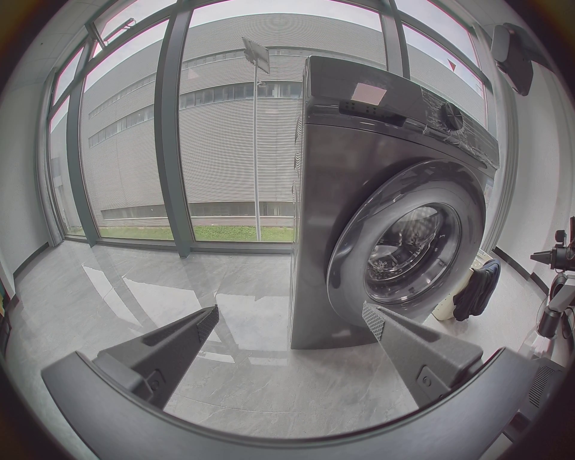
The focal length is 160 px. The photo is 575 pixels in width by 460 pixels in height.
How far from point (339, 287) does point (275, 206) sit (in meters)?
0.819

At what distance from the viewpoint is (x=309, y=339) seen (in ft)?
1.544

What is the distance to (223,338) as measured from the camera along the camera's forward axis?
549 mm

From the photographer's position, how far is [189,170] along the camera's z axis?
92.7cm

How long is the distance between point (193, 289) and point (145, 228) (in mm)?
856

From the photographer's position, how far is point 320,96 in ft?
0.590

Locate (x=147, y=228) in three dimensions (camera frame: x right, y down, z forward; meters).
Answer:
(-1.237, -0.007, 1.095)

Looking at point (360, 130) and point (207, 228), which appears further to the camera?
point (207, 228)

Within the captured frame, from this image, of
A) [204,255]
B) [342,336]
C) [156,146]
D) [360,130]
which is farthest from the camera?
[204,255]

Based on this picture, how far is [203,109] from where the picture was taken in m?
0.756

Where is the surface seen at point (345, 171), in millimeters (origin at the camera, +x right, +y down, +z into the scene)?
(97, -96, 239)

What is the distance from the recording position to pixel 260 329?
60.6 centimetres

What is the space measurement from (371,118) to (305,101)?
0.352 feet

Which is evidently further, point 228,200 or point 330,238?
point 228,200

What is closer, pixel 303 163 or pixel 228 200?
pixel 303 163

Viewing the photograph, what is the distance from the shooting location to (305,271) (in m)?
0.329

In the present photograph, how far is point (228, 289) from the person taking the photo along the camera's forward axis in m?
0.812

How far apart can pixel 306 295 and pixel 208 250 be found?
1000mm

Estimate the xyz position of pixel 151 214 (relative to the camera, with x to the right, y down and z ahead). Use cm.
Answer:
(-112.6, -12.8, 103.7)

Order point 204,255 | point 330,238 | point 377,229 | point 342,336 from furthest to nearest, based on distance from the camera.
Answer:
point 204,255 → point 342,336 → point 330,238 → point 377,229

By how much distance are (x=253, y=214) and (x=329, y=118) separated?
3.059ft

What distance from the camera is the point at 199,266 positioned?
969 millimetres

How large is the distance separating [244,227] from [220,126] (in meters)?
0.703
